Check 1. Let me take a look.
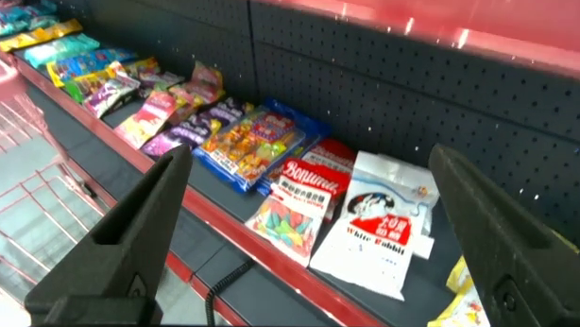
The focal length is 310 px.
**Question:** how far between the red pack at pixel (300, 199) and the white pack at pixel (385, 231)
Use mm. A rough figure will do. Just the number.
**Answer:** 143

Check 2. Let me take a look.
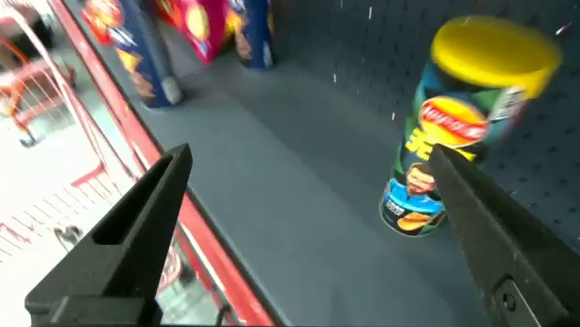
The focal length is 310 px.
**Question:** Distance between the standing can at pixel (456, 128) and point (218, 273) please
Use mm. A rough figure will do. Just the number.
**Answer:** 256

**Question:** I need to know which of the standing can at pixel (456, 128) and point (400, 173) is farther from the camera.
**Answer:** point (400, 173)

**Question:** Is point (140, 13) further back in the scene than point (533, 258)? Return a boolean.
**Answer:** True

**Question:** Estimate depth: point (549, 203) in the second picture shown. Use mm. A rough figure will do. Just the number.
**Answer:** 325

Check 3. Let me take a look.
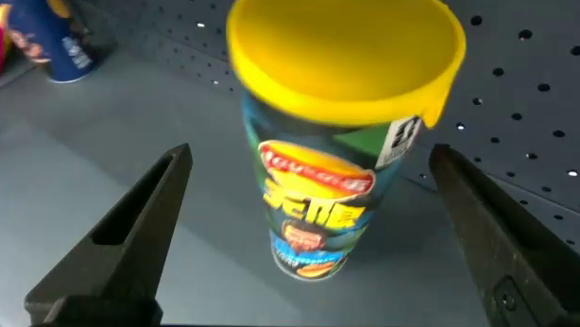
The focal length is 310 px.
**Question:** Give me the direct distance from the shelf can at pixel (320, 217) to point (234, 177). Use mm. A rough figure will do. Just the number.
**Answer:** 184

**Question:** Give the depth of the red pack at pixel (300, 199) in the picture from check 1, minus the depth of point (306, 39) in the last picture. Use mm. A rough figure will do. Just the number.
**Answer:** 435

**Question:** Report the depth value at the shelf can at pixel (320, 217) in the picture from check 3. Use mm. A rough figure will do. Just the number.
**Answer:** 135

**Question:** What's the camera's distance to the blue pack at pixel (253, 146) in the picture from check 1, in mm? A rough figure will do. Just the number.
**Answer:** 622

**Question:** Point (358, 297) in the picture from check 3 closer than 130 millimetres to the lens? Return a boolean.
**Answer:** False

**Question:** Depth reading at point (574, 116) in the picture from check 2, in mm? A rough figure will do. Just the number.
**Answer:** 276

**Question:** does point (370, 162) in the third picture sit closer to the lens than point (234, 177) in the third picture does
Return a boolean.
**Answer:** True

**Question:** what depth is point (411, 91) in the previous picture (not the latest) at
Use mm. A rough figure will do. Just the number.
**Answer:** 397

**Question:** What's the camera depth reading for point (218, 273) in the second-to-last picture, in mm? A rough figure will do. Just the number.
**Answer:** 318

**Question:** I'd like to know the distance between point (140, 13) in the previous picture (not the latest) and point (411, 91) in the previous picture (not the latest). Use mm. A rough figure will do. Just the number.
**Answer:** 346

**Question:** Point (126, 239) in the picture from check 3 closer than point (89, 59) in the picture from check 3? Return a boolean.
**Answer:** True

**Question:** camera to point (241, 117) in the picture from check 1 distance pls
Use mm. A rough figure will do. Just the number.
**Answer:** 712

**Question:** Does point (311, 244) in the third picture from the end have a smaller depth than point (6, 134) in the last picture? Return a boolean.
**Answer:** False

